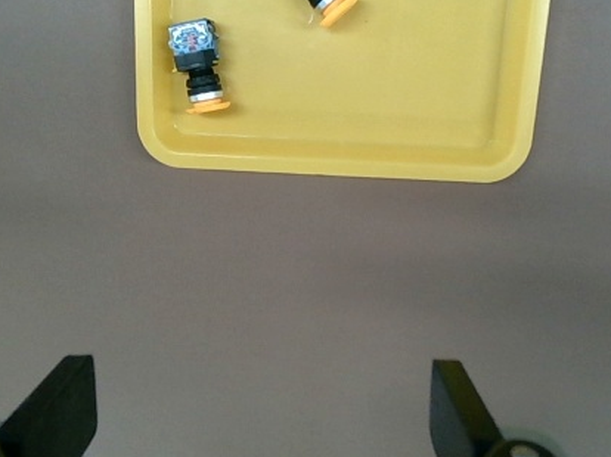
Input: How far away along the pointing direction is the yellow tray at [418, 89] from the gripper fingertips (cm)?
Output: 34.7 centimetres
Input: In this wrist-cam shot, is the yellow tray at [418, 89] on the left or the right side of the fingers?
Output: right
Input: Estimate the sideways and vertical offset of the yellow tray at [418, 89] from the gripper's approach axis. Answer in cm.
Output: right: 11.2 centimetres / up: 8.6 centimetres
